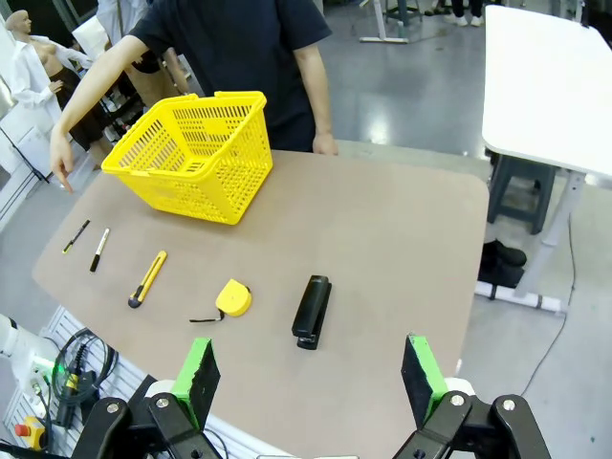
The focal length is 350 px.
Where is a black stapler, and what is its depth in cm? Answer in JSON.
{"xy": [313, 306], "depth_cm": 53.2}
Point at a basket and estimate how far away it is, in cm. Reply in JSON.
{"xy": [164, 158], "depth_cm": 84.4}
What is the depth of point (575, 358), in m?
1.10
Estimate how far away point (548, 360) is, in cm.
114.6
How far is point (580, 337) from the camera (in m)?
1.14
